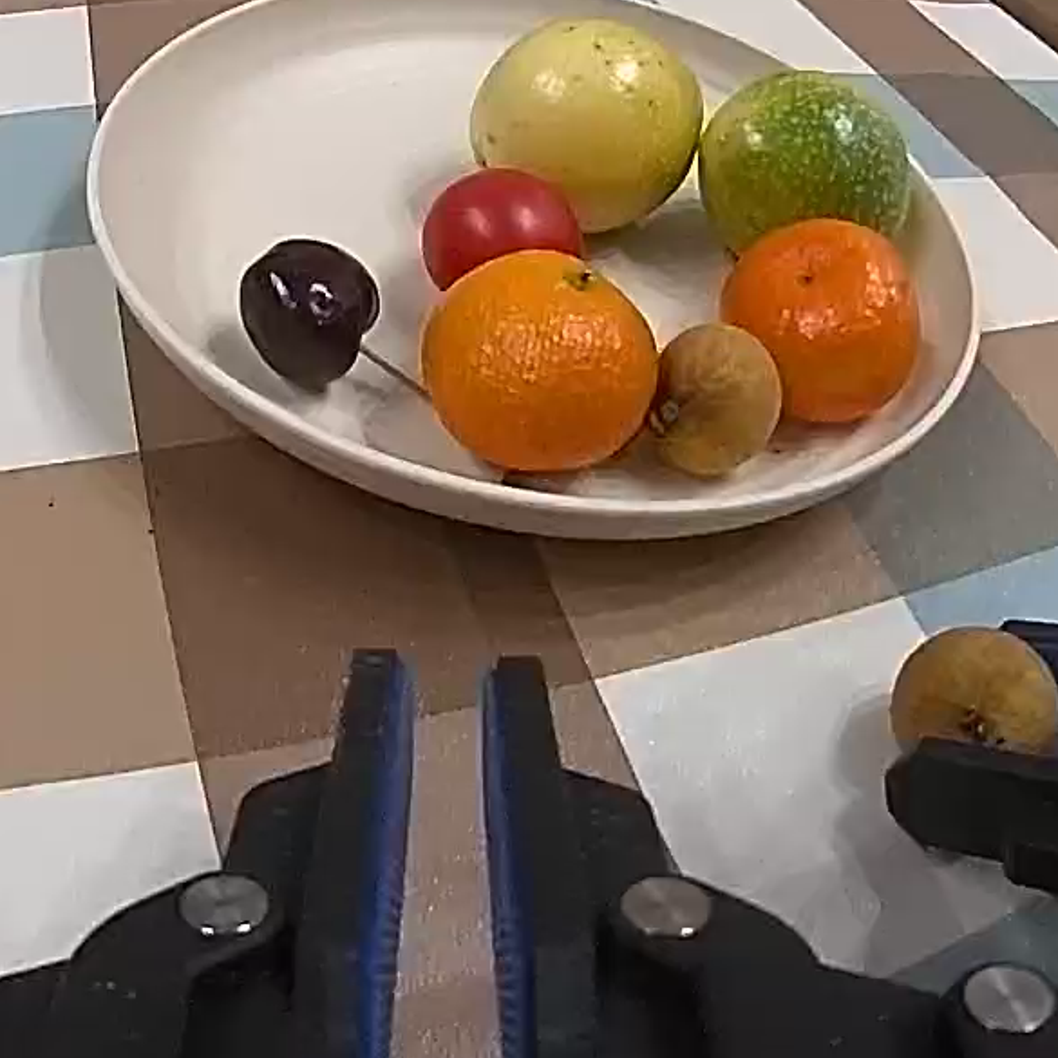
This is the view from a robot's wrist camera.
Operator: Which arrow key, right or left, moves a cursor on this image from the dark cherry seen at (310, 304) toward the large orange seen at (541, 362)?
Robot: right
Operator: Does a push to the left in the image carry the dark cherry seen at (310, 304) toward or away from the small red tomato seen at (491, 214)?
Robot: away from
